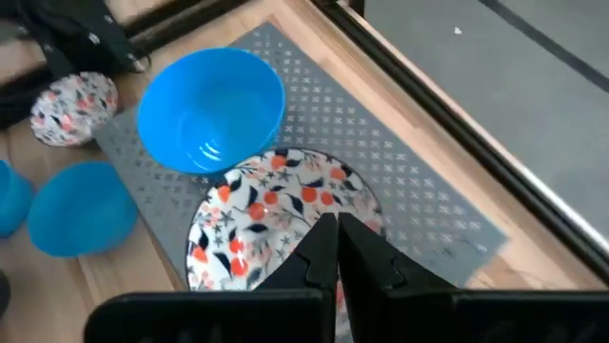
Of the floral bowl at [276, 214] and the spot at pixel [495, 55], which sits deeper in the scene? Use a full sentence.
Of the floral bowl at [276, 214] and the spot at pixel [495, 55], the more distant from the viewpoint is the spot at pixel [495, 55].

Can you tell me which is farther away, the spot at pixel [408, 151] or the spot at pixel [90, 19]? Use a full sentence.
Looking at the spot at pixel [408, 151] and the spot at pixel [90, 19], the one further back is the spot at pixel [90, 19].

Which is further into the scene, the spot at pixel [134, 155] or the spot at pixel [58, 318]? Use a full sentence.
Between the spot at pixel [134, 155] and the spot at pixel [58, 318], the greater distance from the camera belongs to the spot at pixel [58, 318].

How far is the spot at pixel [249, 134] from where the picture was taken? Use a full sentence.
In this image, the depth of the spot at pixel [249, 134] is roughly 0.285 metres.

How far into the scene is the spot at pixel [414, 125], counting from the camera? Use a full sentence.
The spot at pixel [414, 125] lies at roughly 0.437 metres from the camera.

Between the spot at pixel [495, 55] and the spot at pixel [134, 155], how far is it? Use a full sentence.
Taking depth into account, the spot at pixel [134, 155] and the spot at pixel [495, 55] are 1.691 metres apart.

